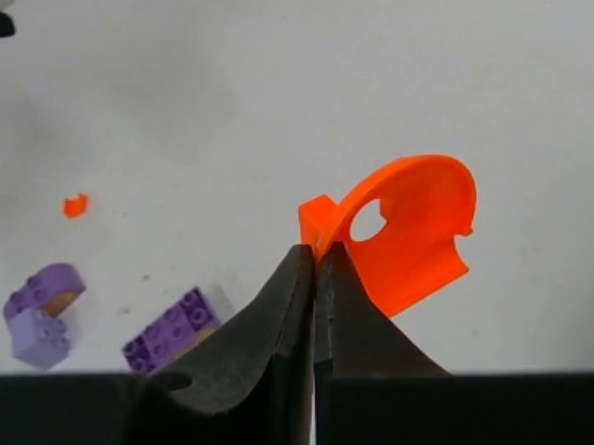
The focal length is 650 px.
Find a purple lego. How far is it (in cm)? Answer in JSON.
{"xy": [38, 333], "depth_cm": 43.4}
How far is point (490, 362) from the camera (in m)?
0.337
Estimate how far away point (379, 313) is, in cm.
9.9
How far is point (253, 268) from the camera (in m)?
0.430
